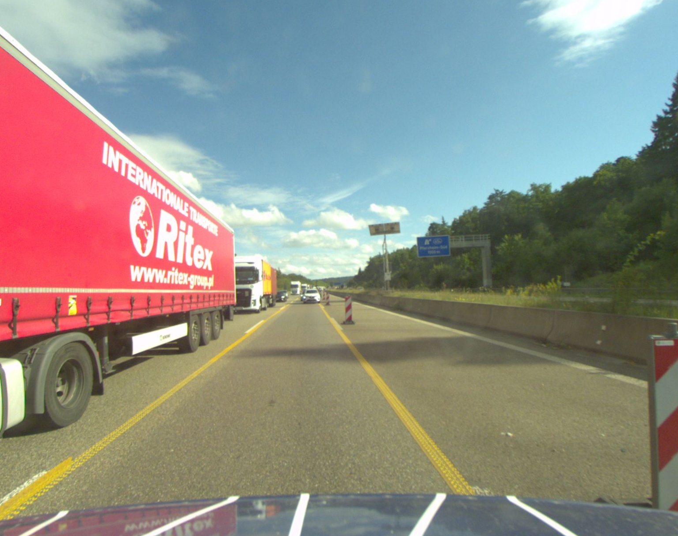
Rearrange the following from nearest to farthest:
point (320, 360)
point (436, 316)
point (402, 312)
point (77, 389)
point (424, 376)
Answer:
point (77, 389) < point (424, 376) < point (320, 360) < point (436, 316) < point (402, 312)

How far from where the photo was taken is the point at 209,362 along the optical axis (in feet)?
30.1

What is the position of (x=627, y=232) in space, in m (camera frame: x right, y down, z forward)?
(26.92, -3.15, 40.83)

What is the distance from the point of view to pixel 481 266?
71.9 m

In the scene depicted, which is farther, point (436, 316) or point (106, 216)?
point (436, 316)

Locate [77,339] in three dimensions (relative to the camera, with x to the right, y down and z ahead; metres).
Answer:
(-3.20, 0.87, 4.59)

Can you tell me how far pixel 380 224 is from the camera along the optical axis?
1456 inches

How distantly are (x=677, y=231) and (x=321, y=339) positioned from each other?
35.9 metres

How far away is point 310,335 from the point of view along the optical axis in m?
14.2

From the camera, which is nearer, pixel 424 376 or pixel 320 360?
pixel 424 376

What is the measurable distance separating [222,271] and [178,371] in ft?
17.2

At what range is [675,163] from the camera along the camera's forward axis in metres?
72.2

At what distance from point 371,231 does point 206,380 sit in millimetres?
31414

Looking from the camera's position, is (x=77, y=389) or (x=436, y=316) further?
(x=436, y=316)

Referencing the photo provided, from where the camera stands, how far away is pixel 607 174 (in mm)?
84626

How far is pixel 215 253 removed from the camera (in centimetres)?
1229

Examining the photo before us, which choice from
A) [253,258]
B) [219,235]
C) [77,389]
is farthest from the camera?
[253,258]

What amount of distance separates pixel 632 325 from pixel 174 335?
9.18m

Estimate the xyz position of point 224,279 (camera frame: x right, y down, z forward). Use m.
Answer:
(-3.97, 0.42, 13.42)

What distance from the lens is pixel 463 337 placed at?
12.7 meters

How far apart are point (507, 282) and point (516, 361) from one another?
5528 centimetres

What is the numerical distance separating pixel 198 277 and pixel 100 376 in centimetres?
455

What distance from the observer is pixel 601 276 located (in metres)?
42.4
